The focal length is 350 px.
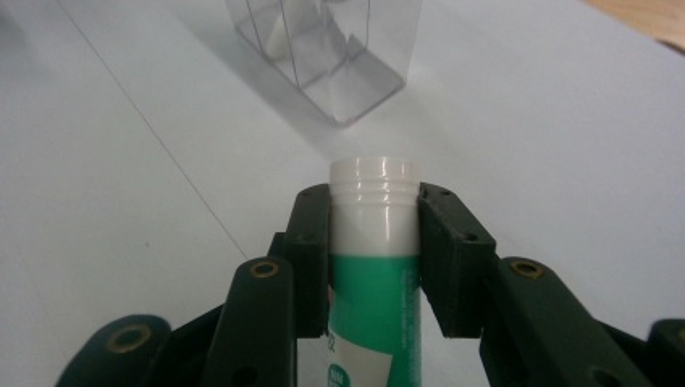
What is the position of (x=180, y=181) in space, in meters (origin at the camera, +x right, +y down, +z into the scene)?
(-0.093, -0.007, 0.202)

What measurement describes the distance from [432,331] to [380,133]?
11.4 cm

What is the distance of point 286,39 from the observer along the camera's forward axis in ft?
0.628

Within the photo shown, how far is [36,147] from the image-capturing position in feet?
0.708

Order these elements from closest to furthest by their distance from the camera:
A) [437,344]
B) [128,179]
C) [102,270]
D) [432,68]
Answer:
[437,344]
[102,270]
[128,179]
[432,68]

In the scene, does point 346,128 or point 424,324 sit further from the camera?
point 346,128

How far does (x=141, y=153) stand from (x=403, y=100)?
0.164 m

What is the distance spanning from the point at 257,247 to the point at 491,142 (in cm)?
14.6

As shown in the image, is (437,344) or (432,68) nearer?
(437,344)

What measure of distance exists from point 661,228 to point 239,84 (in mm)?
256

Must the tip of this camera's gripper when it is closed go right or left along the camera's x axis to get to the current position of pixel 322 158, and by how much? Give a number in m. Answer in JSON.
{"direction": "left", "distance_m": 0.020}

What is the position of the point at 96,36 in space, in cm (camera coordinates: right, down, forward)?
(-18.2, -11.7, 25.8)

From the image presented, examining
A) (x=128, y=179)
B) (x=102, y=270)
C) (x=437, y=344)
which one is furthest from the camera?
(x=128, y=179)

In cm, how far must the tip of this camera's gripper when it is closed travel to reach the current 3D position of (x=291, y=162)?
10.3

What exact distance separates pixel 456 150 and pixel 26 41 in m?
0.316

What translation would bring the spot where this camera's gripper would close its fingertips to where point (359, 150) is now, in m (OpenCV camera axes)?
(0.002, -0.034, 0.094)

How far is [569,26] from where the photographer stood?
9.68 inches

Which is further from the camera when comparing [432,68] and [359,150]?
[432,68]

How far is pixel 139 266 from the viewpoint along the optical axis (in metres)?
0.181

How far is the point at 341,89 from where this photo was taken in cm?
18.6

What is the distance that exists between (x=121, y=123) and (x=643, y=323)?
0.305m

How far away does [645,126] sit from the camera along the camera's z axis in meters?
0.208

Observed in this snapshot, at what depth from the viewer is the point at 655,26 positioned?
27.1cm

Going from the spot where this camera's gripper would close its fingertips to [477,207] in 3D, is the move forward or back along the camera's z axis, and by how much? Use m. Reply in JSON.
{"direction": "forward", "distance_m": 0.076}

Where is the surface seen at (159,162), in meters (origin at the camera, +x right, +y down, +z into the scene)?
(-0.109, -0.019, 0.208)

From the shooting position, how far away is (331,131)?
214 millimetres

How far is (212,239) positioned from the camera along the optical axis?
0.609 ft
